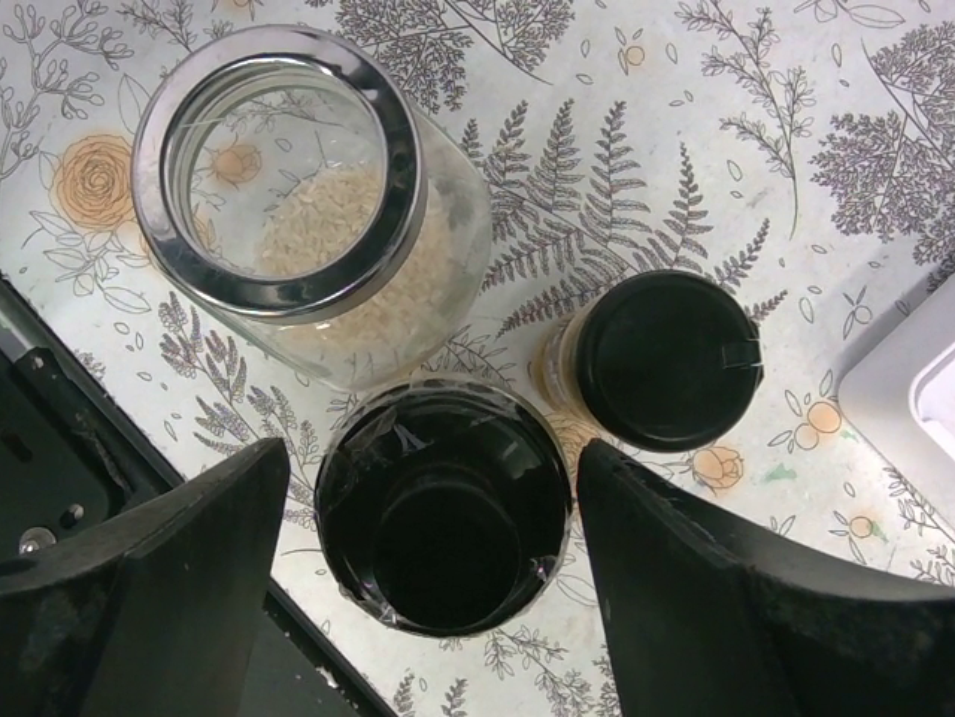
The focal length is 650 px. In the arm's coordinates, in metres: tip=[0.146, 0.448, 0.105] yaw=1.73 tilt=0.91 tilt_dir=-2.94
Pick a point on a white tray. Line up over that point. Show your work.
White tray: at (948, 395)
Where the gripper would land: (426, 445)
Offset right in the picture ~ 0.188 m
Offset up in the picture ~ 0.010 m
Picture right, in the arm's axes = (cos(yaw), sin(yaw)) = (cos(1.73), sin(1.73)) = (-0.159, 0.987)
Picture up, in the arm's axes = (-sin(yaw), cos(yaw)) = (-0.987, -0.159)
Move = offset right * picture right + offset up * picture up = 0.188 * (-0.159, 0.987) + 0.010 * (-0.987, -0.159) = (-0.040, 0.184) m
Goal = tip + move = (0.146, 0.448) + (-0.040, 0.184) = (0.106, 0.632) m
Length of the move = sqrt((-0.040)**2 + 0.184**2) = 0.188 m
Already lined up (within 0.02 m)? 0.188 >= 0.02, so no
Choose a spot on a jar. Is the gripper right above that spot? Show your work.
Jar: at (645, 365)
Where the gripper would land: (426, 445)
Offset right in the picture ~ 0.048 m
Offset up in the picture ~ 0.018 m
Picture right, in the arm's axes = (cos(yaw), sin(yaw)) = (cos(1.73), sin(1.73)) = (-0.159, 0.987)
Picture up, in the arm's axes = (-sin(yaw), cos(yaw)) = (-0.987, -0.159)
Move = offset right * picture right + offset up * picture up = 0.048 * (-0.159, 0.987) + 0.018 * (-0.987, -0.159) = (-0.025, 0.045) m
Goal = tip + move = (0.146, 0.448) + (-0.025, 0.045) = (0.121, 0.493) m
Length of the move = sqrt((-0.025)**2 + 0.045**2) = 0.051 m
Lined up (within 0.02 m)? 0.051 >= 0.02, so no
